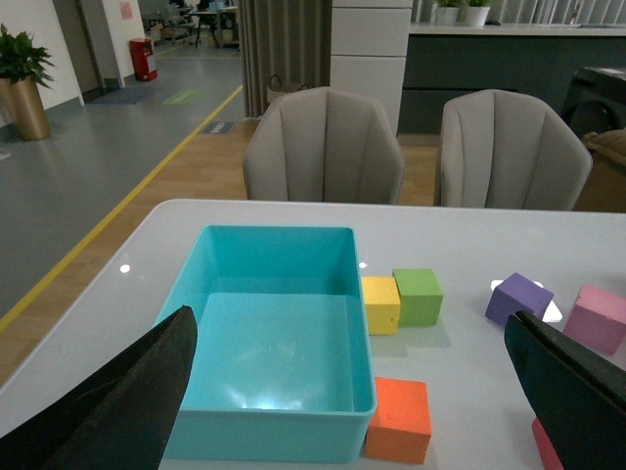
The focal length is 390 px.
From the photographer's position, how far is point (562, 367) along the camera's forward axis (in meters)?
0.080

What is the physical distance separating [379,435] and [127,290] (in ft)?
1.562

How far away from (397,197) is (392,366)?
1.831 feet

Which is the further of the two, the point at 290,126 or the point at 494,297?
the point at 290,126

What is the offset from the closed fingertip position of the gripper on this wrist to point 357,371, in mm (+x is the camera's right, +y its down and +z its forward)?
(44, 134, 360)

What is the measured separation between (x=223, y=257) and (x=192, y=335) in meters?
0.557

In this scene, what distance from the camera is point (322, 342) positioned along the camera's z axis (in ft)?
1.812

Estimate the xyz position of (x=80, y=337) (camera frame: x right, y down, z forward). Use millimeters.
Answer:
(-339, 141, 565)

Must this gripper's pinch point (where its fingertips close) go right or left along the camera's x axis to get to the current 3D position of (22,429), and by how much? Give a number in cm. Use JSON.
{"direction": "left", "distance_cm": 5.5}

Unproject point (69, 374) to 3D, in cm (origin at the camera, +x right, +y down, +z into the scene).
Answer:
(-32.0, 17.7, 51.0)

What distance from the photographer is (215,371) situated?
0.508m

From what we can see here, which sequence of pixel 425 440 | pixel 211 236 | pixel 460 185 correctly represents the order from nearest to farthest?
pixel 425 440 → pixel 211 236 → pixel 460 185

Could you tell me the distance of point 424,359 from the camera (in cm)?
52.8

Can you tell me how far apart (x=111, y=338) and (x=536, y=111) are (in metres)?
1.062

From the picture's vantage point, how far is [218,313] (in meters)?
0.601

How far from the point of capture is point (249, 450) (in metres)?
0.395

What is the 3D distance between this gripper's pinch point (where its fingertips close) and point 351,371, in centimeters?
43.3

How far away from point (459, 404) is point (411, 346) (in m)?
0.101

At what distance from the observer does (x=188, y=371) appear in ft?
0.312

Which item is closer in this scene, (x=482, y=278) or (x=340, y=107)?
(x=482, y=278)

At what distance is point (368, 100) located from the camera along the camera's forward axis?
38.31 inches

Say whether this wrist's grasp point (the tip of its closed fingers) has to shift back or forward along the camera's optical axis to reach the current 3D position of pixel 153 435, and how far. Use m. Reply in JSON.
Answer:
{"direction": "back", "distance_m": 0.021}

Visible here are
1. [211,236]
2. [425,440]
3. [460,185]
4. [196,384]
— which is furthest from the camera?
[460,185]

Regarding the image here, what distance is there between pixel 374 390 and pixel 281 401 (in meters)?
0.154

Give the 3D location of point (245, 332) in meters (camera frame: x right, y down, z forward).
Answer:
(-0.097, 0.133, 0.567)

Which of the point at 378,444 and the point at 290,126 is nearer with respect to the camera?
the point at 378,444

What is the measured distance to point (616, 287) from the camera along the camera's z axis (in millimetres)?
664
